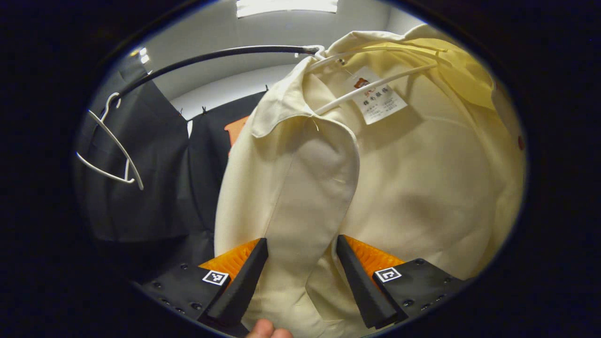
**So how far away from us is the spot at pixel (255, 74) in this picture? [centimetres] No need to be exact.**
142 centimetres

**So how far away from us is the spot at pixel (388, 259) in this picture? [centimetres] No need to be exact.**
8 centimetres

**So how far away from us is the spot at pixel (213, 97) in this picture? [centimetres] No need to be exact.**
128 centimetres

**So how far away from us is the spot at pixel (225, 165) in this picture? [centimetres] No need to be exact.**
86 centimetres

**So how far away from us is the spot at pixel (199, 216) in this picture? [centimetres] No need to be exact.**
75 centimetres

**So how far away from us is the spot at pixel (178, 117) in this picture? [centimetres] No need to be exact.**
82 centimetres

